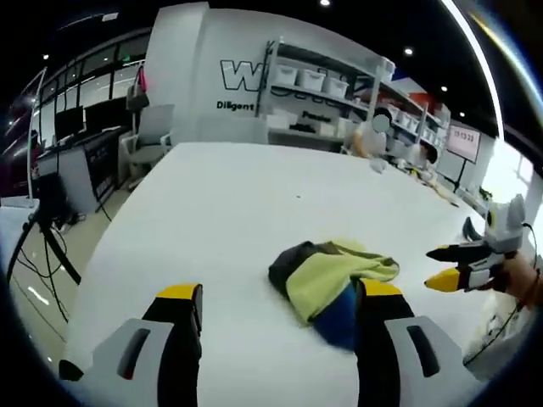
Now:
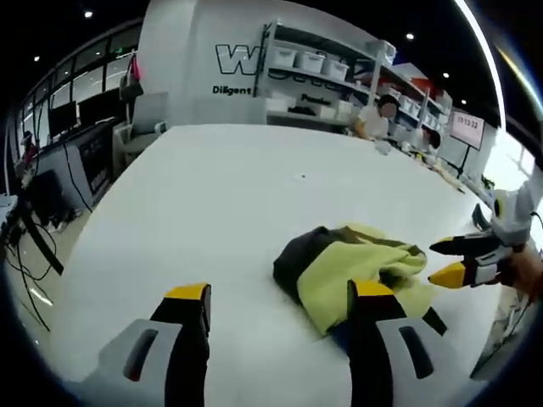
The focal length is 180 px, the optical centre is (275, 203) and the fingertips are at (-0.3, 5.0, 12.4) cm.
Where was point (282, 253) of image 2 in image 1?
[275, 261]
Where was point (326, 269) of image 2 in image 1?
[308, 273]
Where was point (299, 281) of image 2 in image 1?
[287, 282]
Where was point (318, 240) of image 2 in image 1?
[304, 251]
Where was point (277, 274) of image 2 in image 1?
[270, 277]
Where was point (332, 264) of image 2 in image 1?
[313, 270]
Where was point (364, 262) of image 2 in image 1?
[339, 270]
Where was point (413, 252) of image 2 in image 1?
[387, 263]
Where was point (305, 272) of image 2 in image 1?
[292, 276]
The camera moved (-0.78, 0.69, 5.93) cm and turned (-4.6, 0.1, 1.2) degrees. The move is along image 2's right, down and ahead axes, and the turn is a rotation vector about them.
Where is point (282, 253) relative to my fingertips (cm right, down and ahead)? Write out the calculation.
In image 1: (275, 261)
Lens distortion: small
Without the rotation = (275, 261) rotated by (4.6, -0.1, -1.2) degrees = (276, 245)
Parallax in y = 245 - 253 = -8 px, too small to triangulate
Depth by eye ~ 20.0 cm
Right of the camera ~ 0.7 cm
Down from the camera ~ 5.8 cm
Offset = (right, down, depth) - fingertips = (0.7, 5.8, 20.0) - (-0.3, 5.0, 12.4) = (1.0, 0.8, 7.6) cm
Would closing now pinch that exact spot? no
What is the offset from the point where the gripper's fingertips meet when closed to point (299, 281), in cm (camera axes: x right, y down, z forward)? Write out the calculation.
In image 1: (287, 282)
Lens distortion: too large to triangulate
Depth by eye ~ 17.3 cm
Right of the camera ~ 2.5 cm
Down from the camera ~ 8.1 cm
Offset = (right, down, depth) - fingertips = (2.5, 8.1, 17.3) - (-0.3, 5.0, 12.4) = (2.8, 3.1, 4.9) cm
Would closing now pinch that exact spot? no
